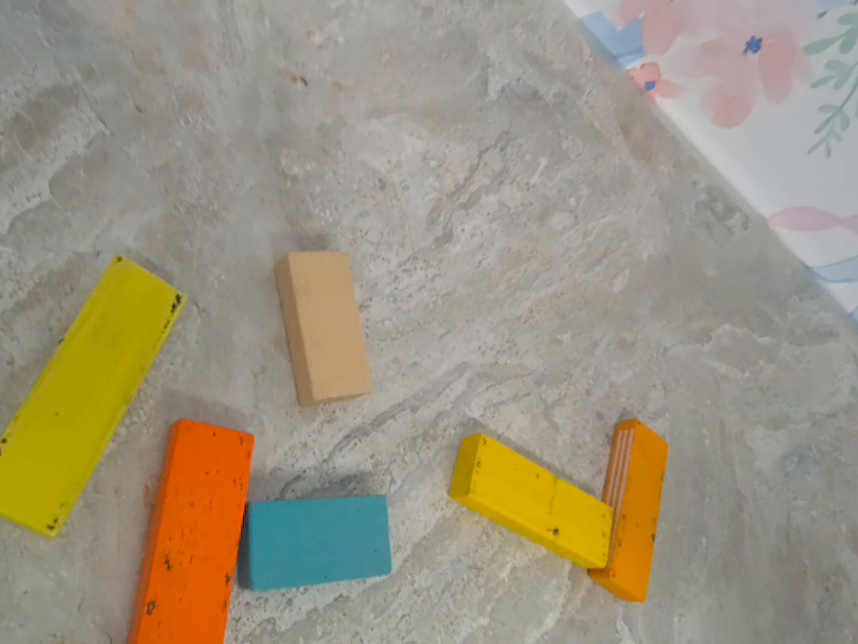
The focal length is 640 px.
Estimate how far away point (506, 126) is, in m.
0.374
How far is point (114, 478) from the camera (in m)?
0.225
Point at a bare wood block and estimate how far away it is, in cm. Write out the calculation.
Pixel: (316, 286)
Edges: (310, 253), (337, 400)
Span in the image = sqrt((337 - 310)**2 + (400 - 253)**2) = 149 px
Physical span ~ 5.9 cm
Distance = focal length * physical span / span in the image = 640 * 5.9 / 149 = 25.3 cm
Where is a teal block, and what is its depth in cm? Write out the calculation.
Pixel: (309, 542)
Edges: (241, 547), (389, 539)
Span in the image = sqrt((389 - 241)**2 + (547 - 539)**2) = 148 px
Physical span ~ 5.9 cm
Distance = focal length * physical span / span in the image = 640 * 5.9 / 148 = 25.5 cm
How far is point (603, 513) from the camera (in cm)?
31.8
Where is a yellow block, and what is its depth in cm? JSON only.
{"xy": [38, 467], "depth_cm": 20.0}
